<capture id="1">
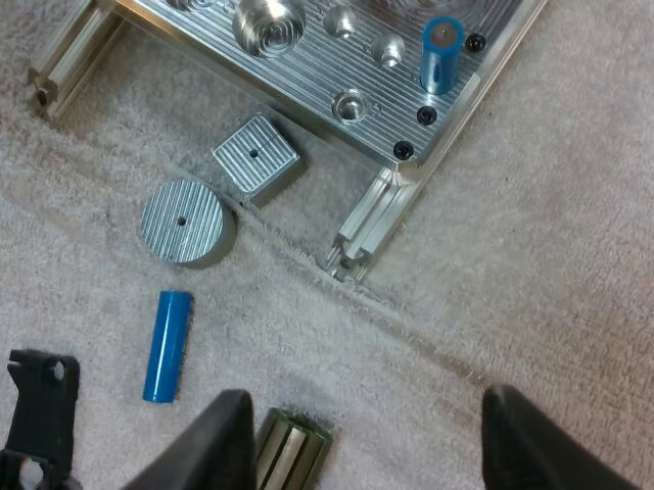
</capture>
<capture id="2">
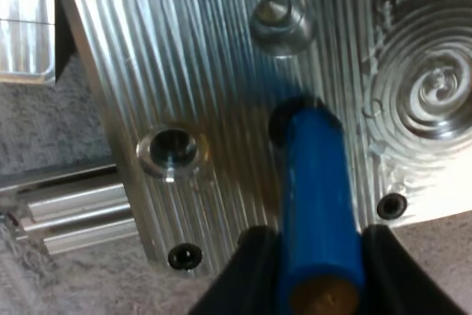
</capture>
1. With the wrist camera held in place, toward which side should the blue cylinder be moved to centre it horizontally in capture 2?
left
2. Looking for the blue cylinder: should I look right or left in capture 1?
left
